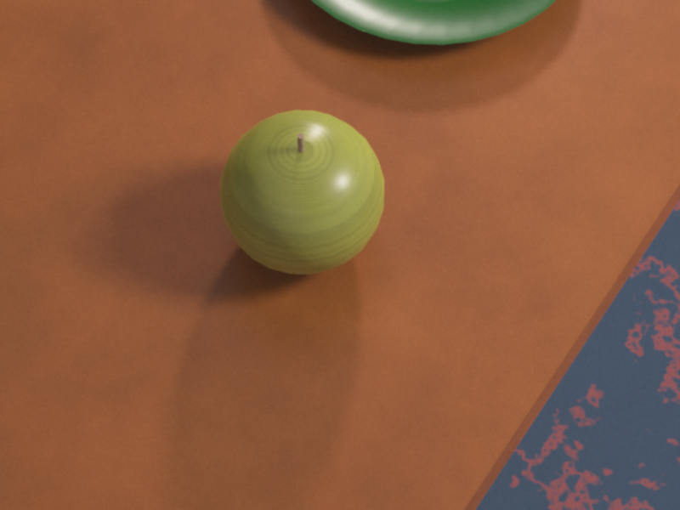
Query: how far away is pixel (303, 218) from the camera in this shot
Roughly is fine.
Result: 0.68 meters
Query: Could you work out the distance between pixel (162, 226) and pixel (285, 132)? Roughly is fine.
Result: 0.08 meters
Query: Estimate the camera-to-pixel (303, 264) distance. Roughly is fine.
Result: 0.69 meters
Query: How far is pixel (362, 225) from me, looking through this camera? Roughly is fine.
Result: 0.69 meters
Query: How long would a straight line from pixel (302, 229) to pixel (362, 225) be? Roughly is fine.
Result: 0.03 meters
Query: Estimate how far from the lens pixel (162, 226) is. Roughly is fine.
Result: 0.74 meters
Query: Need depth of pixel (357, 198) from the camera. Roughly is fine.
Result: 0.69 meters
